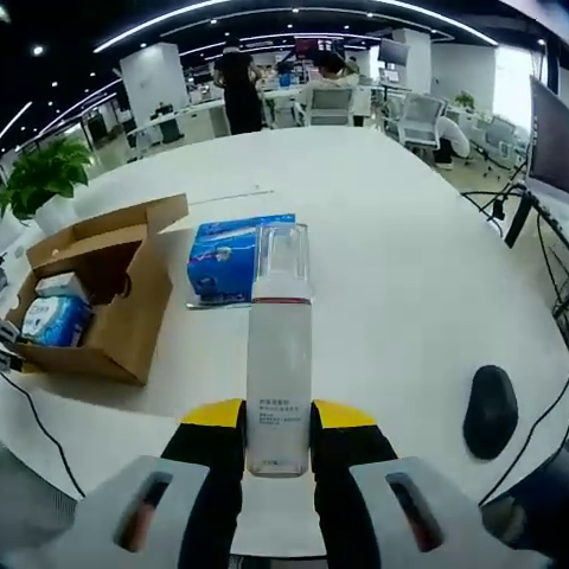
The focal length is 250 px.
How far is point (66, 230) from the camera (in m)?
0.39
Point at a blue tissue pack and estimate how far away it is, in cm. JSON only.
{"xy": [223, 251], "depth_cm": 27.2}
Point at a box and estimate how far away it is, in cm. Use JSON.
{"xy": [107, 249], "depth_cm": 27.7}
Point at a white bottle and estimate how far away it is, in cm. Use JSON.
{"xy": [279, 368], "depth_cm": 9.5}
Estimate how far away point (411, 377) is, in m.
0.21
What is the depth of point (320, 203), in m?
0.43
